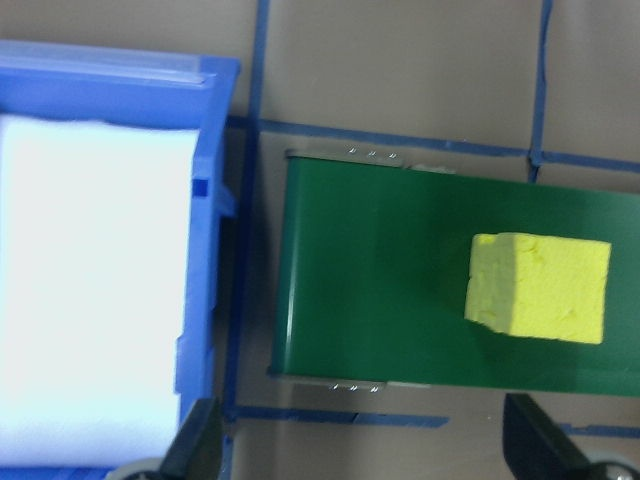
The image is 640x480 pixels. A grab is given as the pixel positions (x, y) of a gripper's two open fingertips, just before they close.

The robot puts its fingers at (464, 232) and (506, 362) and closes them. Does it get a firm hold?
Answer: No

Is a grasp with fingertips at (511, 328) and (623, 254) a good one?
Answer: No

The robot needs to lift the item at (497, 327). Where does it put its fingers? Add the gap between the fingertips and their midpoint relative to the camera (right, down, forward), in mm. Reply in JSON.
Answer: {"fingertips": [[501, 220], [543, 350]], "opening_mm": 87, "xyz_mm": [126, 29, 293]}

